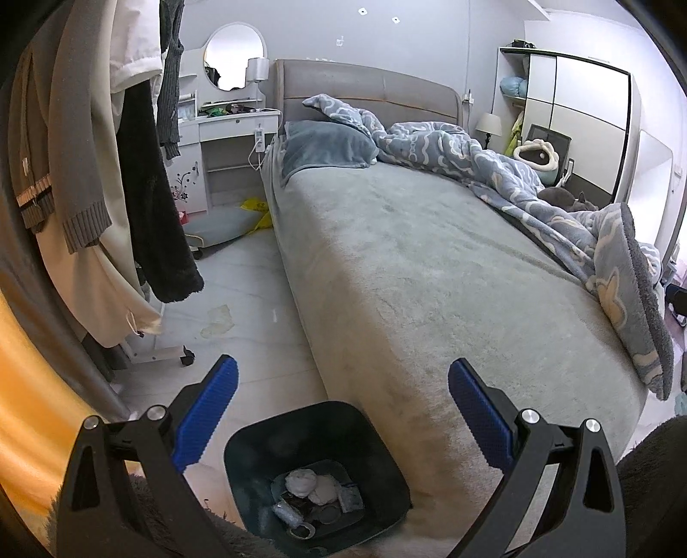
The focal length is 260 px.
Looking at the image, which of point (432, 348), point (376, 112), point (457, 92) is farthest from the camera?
point (457, 92)

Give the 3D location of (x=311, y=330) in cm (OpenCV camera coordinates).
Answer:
(-7.4, 11.5, 64.4)

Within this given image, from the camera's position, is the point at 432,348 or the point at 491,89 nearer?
the point at 432,348

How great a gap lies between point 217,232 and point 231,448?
1128 mm

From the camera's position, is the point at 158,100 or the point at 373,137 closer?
the point at 158,100

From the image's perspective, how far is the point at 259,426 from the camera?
331 millimetres

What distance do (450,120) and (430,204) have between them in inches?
67.71

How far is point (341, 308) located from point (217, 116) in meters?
1.534

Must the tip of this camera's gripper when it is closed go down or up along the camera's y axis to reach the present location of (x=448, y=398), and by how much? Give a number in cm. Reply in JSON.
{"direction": "down", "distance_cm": 8.1}

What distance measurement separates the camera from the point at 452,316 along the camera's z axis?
0.311m

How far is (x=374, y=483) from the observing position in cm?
37.6

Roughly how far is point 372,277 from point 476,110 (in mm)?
2597

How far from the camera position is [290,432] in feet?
1.241

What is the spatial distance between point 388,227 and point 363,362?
284mm

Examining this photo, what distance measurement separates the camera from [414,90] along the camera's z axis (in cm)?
157.7

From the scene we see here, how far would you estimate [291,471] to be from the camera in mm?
470

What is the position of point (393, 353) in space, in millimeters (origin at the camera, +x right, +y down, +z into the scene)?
(64, 84, 310)

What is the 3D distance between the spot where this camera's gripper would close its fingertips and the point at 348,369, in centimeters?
29.4

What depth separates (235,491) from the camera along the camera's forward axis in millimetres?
244

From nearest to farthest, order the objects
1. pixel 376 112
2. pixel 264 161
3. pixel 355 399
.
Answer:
pixel 355 399 < pixel 264 161 < pixel 376 112

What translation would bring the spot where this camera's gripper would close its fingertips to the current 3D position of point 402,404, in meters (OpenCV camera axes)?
(0.071, 0.104, 0.146)

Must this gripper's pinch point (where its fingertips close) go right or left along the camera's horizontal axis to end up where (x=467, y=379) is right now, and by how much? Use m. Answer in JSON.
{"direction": "right", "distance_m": 0.050}

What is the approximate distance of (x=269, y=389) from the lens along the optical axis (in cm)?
67.3

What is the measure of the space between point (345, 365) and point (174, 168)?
152.0 centimetres

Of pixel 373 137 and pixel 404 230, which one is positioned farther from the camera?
pixel 373 137

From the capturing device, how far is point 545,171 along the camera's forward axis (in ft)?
4.593

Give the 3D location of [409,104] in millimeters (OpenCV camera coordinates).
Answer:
(519, -1357, 1598)
